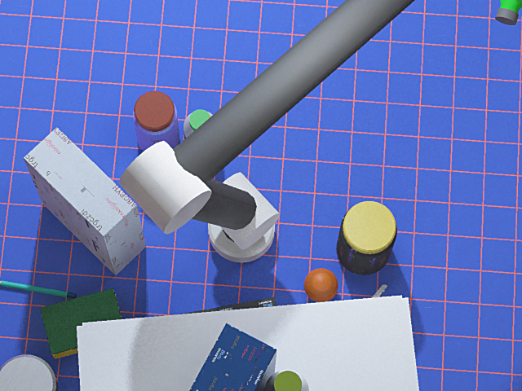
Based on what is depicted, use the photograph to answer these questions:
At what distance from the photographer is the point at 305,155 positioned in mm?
2369

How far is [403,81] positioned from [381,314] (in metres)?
0.55

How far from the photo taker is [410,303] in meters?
2.31

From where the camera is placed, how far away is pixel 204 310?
2214 mm

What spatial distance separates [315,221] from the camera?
234.1 cm

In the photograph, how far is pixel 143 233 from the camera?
2258 mm

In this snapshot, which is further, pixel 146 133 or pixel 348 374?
pixel 146 133

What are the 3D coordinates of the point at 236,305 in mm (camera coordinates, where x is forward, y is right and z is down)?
(2216, -32, 149)

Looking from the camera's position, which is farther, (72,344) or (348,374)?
(72,344)

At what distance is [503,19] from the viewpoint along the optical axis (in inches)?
89.48

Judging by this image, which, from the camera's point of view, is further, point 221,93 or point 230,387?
point 221,93

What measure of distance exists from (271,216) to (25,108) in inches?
16.79

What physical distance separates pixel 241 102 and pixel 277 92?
4.3cm

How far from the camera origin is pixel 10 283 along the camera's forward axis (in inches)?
90.70

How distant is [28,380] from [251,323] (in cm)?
43.2

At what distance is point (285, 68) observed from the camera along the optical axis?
1.90 m

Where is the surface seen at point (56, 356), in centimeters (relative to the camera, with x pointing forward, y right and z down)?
(226.6, -28.1, 22.2)
